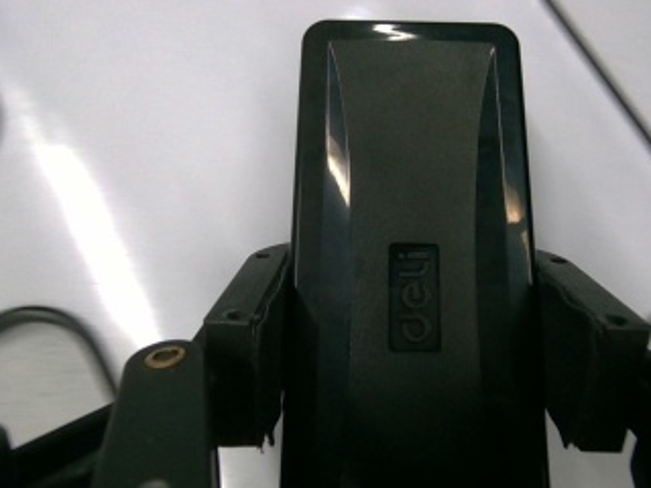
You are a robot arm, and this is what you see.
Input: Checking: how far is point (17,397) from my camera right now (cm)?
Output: Around 11.3 cm.
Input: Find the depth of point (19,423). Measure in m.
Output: Around 0.112 m.
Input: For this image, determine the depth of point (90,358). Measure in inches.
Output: Around 4.5 in.
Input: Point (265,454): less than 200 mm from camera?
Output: Yep.
